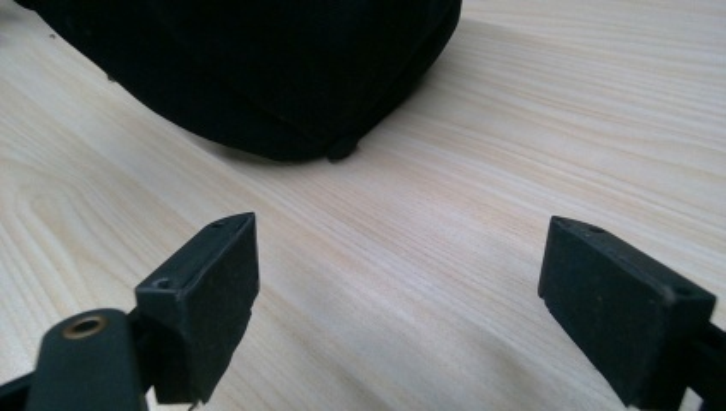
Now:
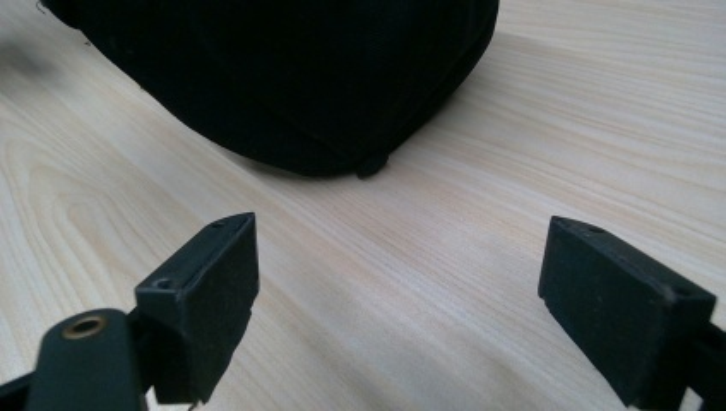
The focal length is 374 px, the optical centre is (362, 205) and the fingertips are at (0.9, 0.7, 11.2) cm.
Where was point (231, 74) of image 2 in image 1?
[193, 54]
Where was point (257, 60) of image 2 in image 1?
[219, 39]
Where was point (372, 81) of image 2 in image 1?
[337, 61]
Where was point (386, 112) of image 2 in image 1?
[353, 93]
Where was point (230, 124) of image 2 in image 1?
[195, 107]
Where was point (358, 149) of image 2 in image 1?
[327, 132]
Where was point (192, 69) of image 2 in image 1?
[153, 50]
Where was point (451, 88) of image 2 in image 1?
[418, 71]
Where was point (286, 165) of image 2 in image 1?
[255, 149]
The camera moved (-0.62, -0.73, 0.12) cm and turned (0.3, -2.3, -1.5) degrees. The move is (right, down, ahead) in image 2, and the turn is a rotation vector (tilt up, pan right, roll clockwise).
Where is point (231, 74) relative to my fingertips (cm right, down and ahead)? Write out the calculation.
In image 1: (193, 54)
Lens distortion: small
Without the rotation = (193, 54) rotated by (-0.3, 2.3, 1.5) degrees = (215, 55)
Parallax in y = 55 − 74 = -19 px
Pixels from centre = 55 − 205 = -150 px
Depth = (focal length × move down − pixels from centre × move ahead) / parallax = (374 × (-0.73) − (-150) × 0.12) / (-19) = (-273.02 − (-18)) / (-19) = -255.02 / (-19) = 13.4 cm
Right of the camera = (x − centre x) × depth / focal length = (231 − 362) × 13.4 / 374 = -4.7 cm
Down from the camera = (y − centre y) × depth / focal length = (74 − 205) × 13.4 / 374 = -4.7 cm
From the fingertips = (right, down, depth) − fingertips = (-4.7, -4.7, 13.4) − (0.9, 0.7, 11.2) = (-5.6, -5.4, 2.2) cm
Is that point where the fingertips would close? no
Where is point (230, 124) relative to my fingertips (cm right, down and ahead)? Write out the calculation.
In image 1: (195, 107)
Lens distortion: small
Without the rotation = (195, 107) rotated by (-0.3, 2.3, 1.5) degrees = (215, 107)
Parallax in y = 107 − 124 = -17 px
Pixels from centre = 107 − 205 = -98 px
Depth = (focal length × move down − pixels from centre × move ahead) / parallax = (374 × (-0.73) − (-98) × 0.12) / (-17) = (-273.02 − (-11.76)) / (-17) = -261.26 / (-17) = 15.4 cm
Right of the camera = (x − centre x) × depth / focal length = (230 − 362) × 15.4 / 374 = -5.4 cm
Down from the camera = (y − centre y) × depth / focal length = (124 − 205) × 15.4 / 374 = -3.3 cm
From the fingertips = (right, down, depth) − fingertips = (-5.4, -3.3, 15.4) − (0.9, 0.7, 11.2) = (-6.3, -4.0, 4.2) cm
Is that point where the fingertips would close? no
